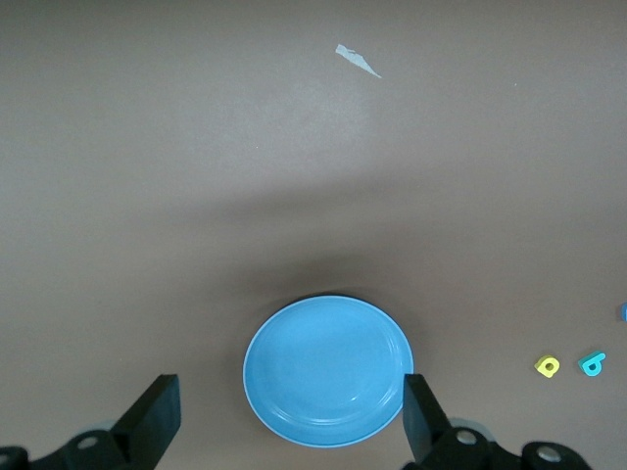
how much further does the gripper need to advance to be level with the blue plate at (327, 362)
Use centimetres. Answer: around 28.3 centimetres
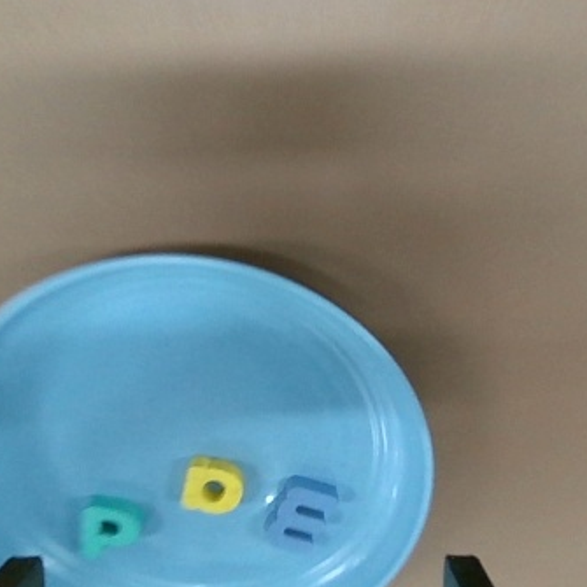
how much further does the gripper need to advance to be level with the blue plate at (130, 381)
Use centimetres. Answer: around 11.6 centimetres
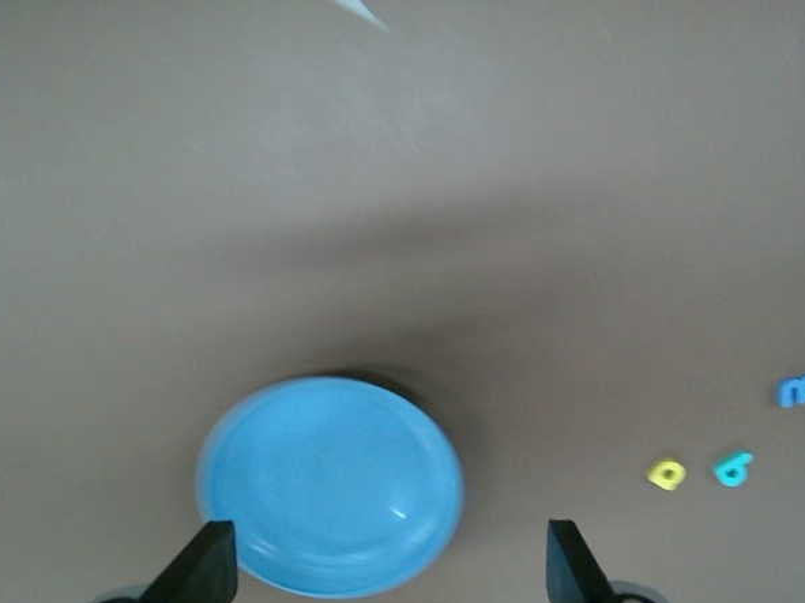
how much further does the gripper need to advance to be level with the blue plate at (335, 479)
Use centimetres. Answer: around 25.5 centimetres
